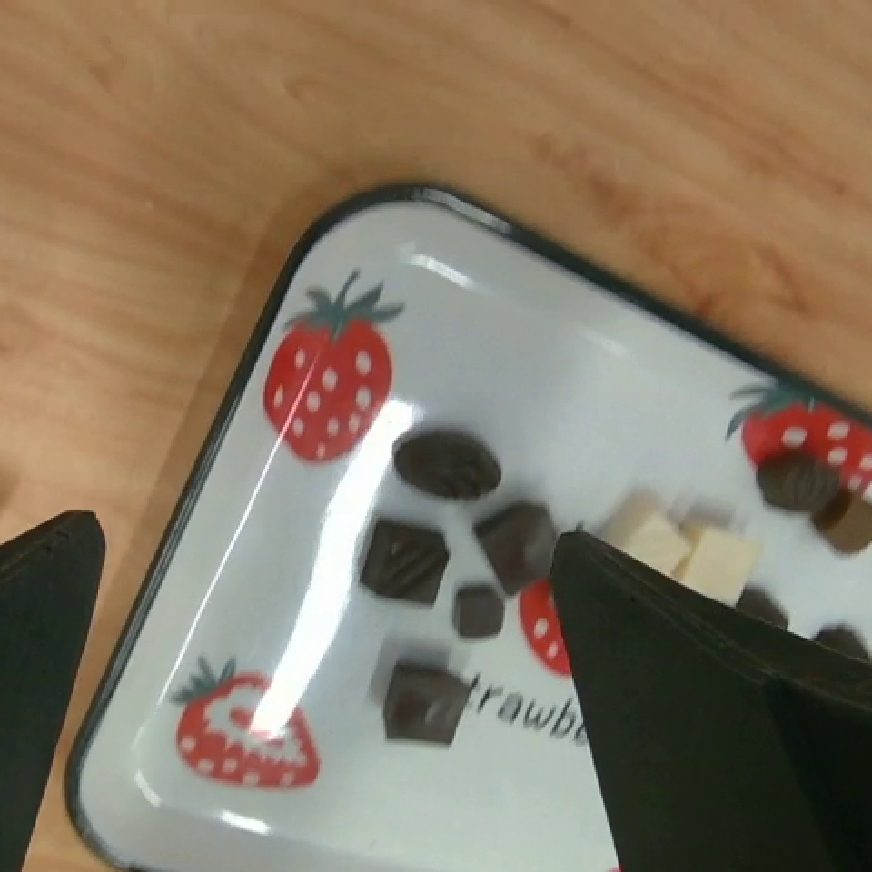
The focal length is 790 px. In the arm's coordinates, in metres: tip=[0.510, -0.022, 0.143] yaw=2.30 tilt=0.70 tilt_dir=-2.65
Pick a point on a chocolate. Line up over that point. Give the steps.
Chocolate: at (445, 462)
Going straight down, the gripper lands at: (259, 429)
Error right in the image ≈ 0.064 m
Error up in the image ≈ -0.011 m
Image right, in the arm's axes = (cos(yaw), sin(yaw)) = (cos(2.30), sin(2.30)) = (-0.666, 0.746)
Image up, in the arm's axes = (-sin(yaw), cos(yaw)) = (-0.746, -0.666)
Move = error right × image right + error up × image up = 0.064 × (-0.666, 0.746) + (-0.011) × (-0.746, -0.666) = (-0.034, 0.055) m
Target = tip + move = (0.510, -0.022) + (-0.034, 0.055) = (0.476, 0.033) m
Length of the move = √((-0.034)² + 0.055²) = 0.065 m
Already lined up (within 0.02 m)? 0.065 ≥ 0.02, so no
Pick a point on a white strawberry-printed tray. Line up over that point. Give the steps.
White strawberry-printed tray: at (445, 326)
Going straight down, the gripper lands at: (259, 429)
Error right in the image ≈ 0.063 m
Error up in the image ≈ 0.035 m
Image right, in the arm's axes = (cos(yaw), sin(yaw)) = (cos(2.30), sin(2.30)) = (-0.666, 0.746)
Image up, in the arm's axes = (-sin(yaw), cos(yaw)) = (-0.746, -0.666)
Move = error right × image right + error up × image up = 0.063 × (-0.666, 0.746) + 0.035 × (-0.746, -0.666) = (-0.068, 0.024) m
Target = tip + move = (0.510, -0.022) + (-0.068, 0.024) = (0.442, 0.002) m
Length of the move = √((-0.068)² + 0.024²) = 0.072 m
Already lined up (within 0.02 m)? 0.072 ≥ 0.02, so no
